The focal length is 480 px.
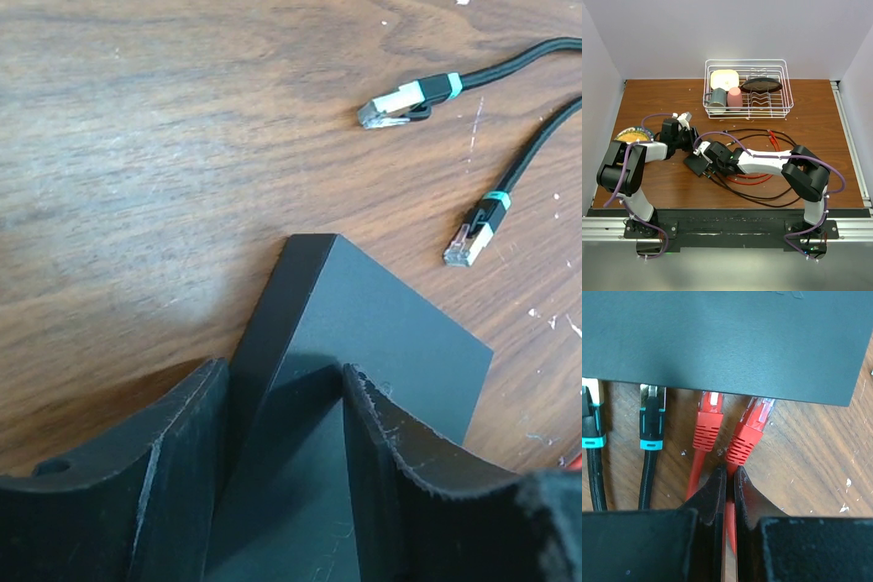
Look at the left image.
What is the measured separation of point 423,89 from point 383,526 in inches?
6.14

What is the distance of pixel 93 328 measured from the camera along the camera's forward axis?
13.3 cm

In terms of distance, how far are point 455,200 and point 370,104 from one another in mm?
66

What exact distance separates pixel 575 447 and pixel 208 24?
0.32 metres

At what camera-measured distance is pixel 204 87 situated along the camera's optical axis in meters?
0.14

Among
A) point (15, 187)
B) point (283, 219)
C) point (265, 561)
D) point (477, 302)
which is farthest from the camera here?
point (477, 302)

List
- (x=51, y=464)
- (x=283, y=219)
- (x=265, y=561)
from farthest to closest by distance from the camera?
(x=283, y=219), (x=265, y=561), (x=51, y=464)

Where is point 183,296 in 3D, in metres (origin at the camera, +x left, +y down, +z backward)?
(0.032, 0.001, -0.146)

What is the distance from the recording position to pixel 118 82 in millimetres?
131

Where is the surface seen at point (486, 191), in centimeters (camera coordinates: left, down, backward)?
(-9.4, -4.8, -22.6)

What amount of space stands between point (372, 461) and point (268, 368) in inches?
2.42

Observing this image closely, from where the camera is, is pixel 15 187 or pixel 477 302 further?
pixel 477 302

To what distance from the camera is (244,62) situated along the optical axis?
152 millimetres

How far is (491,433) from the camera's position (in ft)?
0.81

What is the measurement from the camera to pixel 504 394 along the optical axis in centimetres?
24.9

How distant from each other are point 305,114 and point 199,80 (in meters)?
0.04

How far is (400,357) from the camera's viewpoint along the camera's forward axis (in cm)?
16.6

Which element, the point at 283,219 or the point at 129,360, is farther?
the point at 283,219

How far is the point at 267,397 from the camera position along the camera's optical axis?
0.449ft

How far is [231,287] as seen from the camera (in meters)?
0.15

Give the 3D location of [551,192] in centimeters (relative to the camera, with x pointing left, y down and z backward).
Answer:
(-14.5, -5.5, -26.1)

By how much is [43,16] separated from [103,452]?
10.6cm
